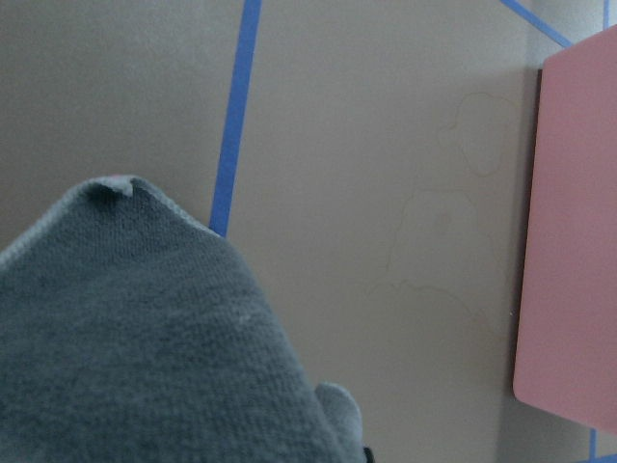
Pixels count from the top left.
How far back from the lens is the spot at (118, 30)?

8.2 inches.

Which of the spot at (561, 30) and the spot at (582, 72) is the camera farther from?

The spot at (561, 30).

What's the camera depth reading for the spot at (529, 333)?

13.6 inches.

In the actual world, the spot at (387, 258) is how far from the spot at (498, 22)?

9.1 inches.

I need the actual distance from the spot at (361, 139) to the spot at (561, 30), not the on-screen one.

11.1 inches.

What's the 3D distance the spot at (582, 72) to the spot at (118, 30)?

13.8 inches.

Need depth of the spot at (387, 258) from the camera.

11.5 inches.

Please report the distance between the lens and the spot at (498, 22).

14.5 inches.

